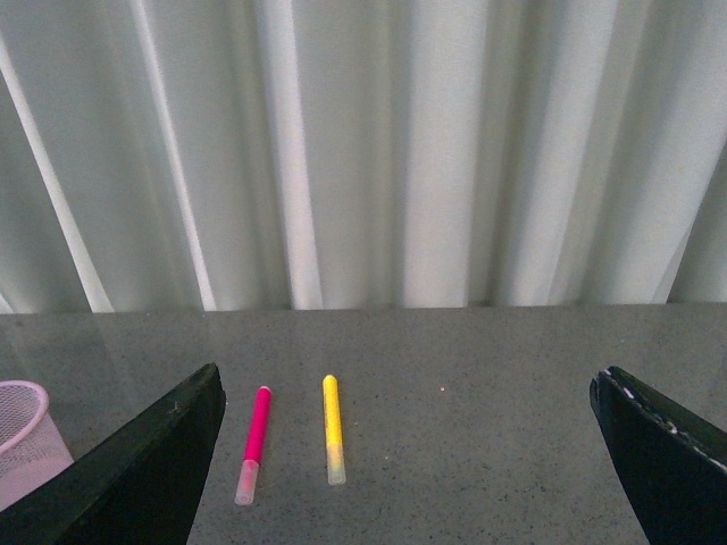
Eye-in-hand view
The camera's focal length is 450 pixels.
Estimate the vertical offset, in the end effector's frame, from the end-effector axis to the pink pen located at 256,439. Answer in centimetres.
down: 28.2
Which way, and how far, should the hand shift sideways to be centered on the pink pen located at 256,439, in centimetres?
left: 11.2
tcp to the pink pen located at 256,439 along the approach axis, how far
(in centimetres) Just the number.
22.1
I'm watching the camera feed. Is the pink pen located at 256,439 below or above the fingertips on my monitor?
below
